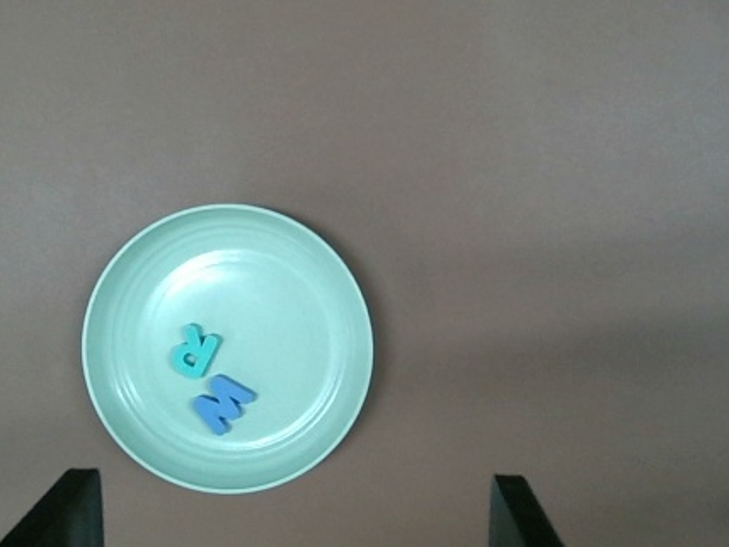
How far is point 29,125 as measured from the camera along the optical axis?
0.459 metres

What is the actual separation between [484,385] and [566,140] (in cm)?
18.7

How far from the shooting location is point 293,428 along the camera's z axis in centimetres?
47.1

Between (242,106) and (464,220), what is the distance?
178 mm

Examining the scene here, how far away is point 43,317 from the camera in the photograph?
1.535ft

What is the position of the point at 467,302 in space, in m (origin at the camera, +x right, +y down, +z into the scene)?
(0.074, 0.021, 0.482)

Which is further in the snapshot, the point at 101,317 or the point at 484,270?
the point at 484,270

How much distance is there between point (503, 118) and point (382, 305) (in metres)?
0.160

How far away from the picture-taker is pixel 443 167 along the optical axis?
0.475 m

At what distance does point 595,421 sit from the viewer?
0.492 m

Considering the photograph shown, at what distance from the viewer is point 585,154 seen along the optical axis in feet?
1.574

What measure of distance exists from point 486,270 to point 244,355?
18.4cm

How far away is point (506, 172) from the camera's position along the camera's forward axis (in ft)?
1.567

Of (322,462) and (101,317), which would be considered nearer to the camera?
(101,317)

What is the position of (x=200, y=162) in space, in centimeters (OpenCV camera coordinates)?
(-11.8, -7.9, 46.6)

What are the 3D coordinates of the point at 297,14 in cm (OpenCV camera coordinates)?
(-4.8, -18.4, 46.3)

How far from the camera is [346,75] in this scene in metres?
0.468

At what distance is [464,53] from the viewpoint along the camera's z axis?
18.54 inches

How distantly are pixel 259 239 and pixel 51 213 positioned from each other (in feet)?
0.500

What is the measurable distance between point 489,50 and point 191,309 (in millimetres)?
282
